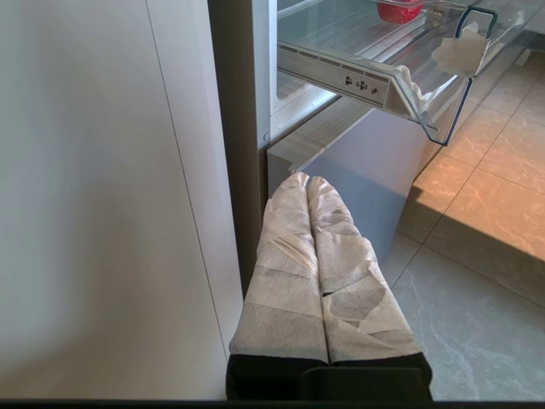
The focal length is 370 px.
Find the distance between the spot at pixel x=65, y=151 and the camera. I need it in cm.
29.7 centimetres

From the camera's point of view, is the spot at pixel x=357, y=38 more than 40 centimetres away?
Yes

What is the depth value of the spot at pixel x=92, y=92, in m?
0.292 metres

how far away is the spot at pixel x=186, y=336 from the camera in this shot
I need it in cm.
60.1 centimetres

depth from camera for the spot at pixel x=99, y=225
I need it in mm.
359 millimetres

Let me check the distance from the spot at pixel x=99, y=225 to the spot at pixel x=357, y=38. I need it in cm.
50.7 centimetres

